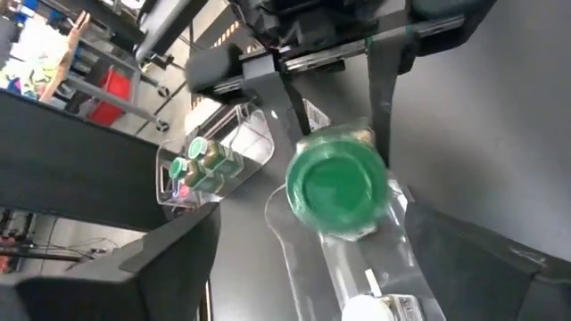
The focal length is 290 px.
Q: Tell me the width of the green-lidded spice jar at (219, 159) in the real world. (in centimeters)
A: 5.2 centimetres
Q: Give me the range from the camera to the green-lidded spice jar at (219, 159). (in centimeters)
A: 55.8 centimetres
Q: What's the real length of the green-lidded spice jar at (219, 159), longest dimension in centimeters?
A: 11.5 centimetres
